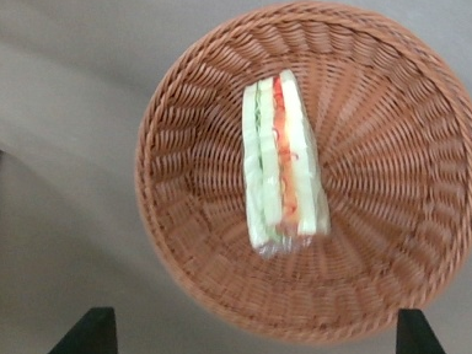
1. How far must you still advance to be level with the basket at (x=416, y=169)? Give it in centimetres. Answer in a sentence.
The remaining forward travel before the fingers are even with the basket at (x=416, y=169) is 26.7 centimetres.
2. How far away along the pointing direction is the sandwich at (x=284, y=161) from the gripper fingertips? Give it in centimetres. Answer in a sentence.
In the gripper's forward direction, the gap from the tips to the sandwich at (x=284, y=161) measures 19.3 centimetres.
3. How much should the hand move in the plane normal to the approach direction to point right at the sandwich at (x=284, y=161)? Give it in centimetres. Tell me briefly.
Move 0.5 centimetres to the right and 2.1 centimetres up.
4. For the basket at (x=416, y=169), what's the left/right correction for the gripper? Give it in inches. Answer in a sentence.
I need to move sideways to line up with the basket at (x=416, y=169), and the move is 4.8 inches to the right.
